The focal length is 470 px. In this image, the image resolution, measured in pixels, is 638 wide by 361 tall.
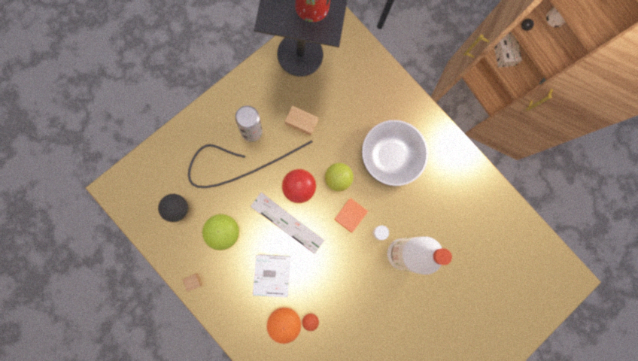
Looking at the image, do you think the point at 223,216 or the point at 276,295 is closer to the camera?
the point at 276,295

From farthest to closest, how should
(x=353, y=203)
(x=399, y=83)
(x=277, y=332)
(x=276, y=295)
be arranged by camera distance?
(x=399, y=83) → (x=353, y=203) → (x=277, y=332) → (x=276, y=295)

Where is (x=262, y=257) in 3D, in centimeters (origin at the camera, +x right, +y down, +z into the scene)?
(-11.0, 15.2, 92.4)

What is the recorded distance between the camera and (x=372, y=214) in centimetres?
114.8

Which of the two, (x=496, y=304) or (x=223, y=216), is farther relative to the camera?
(x=496, y=304)

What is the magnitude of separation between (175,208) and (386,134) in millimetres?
532

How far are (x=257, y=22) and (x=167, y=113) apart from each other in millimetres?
1271

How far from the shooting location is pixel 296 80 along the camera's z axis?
118.2 centimetres

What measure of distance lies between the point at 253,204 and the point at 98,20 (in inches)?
59.41

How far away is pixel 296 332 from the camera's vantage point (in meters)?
1.039

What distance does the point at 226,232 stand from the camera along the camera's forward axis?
104.5 centimetres

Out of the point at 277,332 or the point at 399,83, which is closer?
the point at 277,332

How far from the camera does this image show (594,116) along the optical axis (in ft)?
4.948

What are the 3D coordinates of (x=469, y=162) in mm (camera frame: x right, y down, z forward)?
(378, -45, 1183)

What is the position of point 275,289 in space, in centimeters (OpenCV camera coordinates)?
(-8.4, 21.2, 91.7)

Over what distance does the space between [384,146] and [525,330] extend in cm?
56.0

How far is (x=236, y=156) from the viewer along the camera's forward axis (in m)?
1.142

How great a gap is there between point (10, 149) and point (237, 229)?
146.7 cm

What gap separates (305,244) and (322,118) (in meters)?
0.318

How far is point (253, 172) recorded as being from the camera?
1139mm

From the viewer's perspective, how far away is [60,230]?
1956mm

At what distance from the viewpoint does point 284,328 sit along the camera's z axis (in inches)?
40.14

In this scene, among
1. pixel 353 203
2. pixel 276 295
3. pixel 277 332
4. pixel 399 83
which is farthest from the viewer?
pixel 399 83
